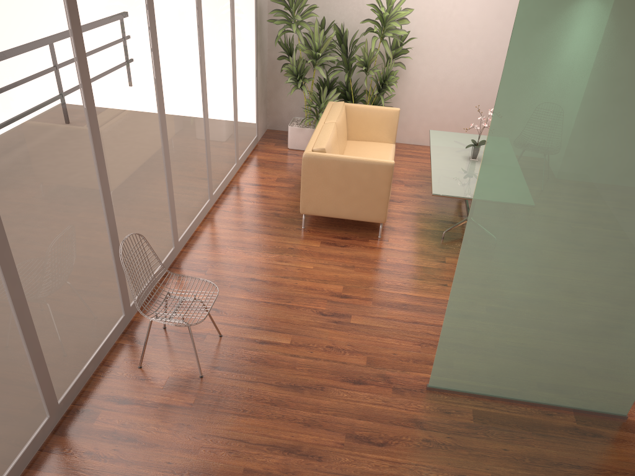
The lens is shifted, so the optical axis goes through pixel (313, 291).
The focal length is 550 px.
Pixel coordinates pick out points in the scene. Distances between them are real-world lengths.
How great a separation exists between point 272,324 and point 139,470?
1540 mm

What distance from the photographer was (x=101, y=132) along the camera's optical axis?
11.2ft

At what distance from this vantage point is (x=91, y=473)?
3.10 meters

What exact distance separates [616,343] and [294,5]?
206 inches

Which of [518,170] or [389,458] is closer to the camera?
[518,170]

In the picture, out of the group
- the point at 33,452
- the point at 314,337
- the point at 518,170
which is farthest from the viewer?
the point at 314,337

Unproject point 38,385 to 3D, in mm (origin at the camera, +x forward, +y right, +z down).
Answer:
(3114, -1567, 539)

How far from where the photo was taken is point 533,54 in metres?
2.52

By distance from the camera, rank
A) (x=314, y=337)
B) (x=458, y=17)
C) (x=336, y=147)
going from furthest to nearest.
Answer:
(x=458, y=17) > (x=336, y=147) > (x=314, y=337)

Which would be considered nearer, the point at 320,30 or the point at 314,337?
the point at 314,337

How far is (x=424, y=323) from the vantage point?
4.40 m

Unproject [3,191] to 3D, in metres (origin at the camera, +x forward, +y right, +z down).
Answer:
(2.61, -1.48, -0.48)

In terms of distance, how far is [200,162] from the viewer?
17.5 ft

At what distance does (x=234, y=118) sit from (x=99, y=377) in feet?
11.9

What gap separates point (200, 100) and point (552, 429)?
4.04 m

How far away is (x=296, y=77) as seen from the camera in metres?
6.79

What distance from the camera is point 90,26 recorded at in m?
3.15

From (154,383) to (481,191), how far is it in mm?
2415

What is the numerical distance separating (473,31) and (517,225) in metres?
4.92

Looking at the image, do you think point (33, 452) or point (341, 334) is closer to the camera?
point (33, 452)

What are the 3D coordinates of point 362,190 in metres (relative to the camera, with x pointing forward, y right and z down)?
(5.25, 0.47, -0.96)

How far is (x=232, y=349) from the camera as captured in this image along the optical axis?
402cm

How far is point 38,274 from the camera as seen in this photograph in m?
2.98
